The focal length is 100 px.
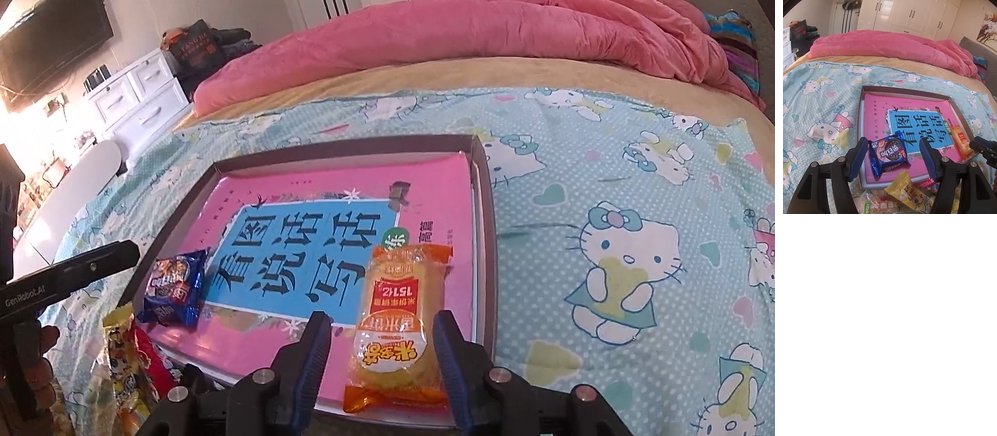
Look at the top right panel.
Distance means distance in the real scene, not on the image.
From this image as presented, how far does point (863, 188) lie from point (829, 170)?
0.073 meters

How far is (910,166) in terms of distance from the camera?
165 millimetres

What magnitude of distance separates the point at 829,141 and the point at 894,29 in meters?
2.633

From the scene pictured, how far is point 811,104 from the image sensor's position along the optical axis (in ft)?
0.669

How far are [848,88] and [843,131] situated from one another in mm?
132

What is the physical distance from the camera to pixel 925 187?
4.17 inches

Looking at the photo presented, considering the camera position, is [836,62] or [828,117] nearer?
[828,117]

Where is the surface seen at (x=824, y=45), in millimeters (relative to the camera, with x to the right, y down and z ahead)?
(-354, -336, 392)

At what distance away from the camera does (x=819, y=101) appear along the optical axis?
0.712 feet

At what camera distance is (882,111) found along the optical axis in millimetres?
244

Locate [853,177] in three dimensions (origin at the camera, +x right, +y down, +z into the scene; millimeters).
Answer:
(-29, 54, 61)

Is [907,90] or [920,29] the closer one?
[907,90]

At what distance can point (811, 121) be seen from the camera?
17.6 cm

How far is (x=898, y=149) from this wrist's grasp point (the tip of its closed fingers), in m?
0.047

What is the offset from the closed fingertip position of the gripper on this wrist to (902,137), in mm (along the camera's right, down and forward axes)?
(18, 17, 59)

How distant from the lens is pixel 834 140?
0.557ft

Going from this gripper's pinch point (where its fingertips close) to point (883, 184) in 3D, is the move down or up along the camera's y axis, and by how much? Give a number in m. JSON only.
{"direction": "down", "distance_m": 0.085}

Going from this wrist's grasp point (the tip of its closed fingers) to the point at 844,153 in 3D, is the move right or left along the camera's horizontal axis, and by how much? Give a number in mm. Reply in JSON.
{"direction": "left", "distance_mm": 90}

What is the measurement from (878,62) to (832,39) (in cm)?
43.3

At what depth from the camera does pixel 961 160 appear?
0.580ft

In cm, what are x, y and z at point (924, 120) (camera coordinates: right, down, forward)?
(9.1, 3.5, 25.3)

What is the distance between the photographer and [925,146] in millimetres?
89

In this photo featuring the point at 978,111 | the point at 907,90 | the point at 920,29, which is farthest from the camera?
the point at 920,29

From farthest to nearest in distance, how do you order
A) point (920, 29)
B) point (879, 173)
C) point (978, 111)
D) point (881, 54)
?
1. point (920, 29)
2. point (881, 54)
3. point (978, 111)
4. point (879, 173)

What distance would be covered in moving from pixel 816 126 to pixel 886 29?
2575 millimetres

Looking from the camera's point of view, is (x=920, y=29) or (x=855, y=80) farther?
(x=920, y=29)

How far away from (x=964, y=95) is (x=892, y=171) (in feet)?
1.684
